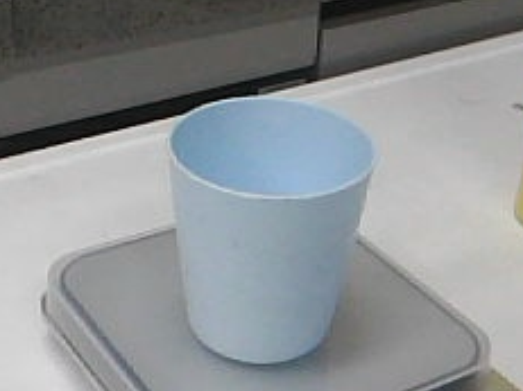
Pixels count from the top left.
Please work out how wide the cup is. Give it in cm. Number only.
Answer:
6.4
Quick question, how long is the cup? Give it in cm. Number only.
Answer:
10.3
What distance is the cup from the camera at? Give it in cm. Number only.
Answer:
44.5
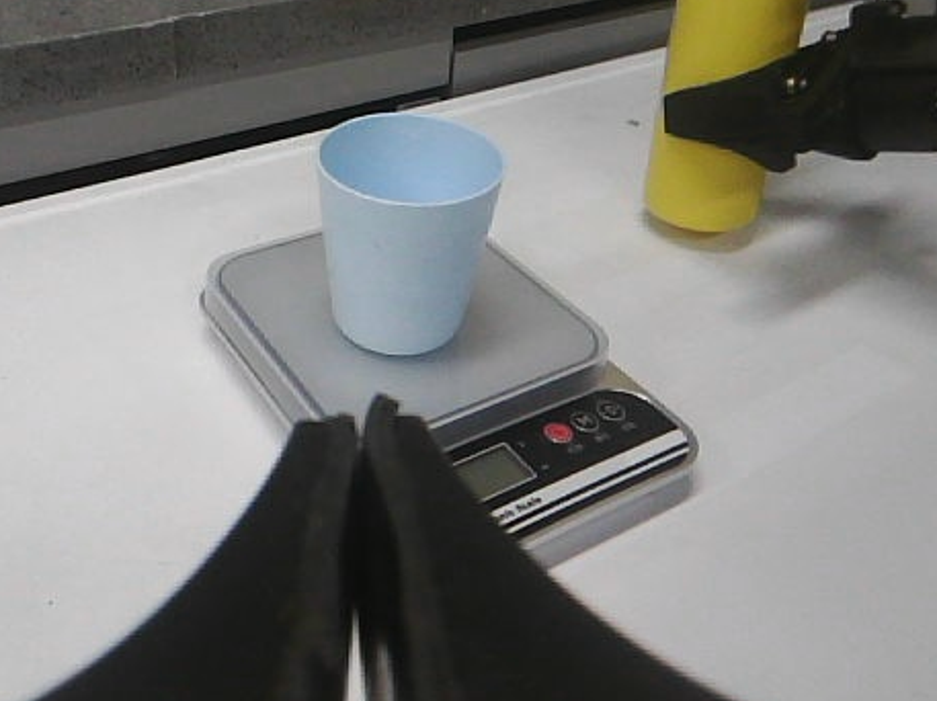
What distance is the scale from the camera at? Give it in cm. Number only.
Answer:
41.1
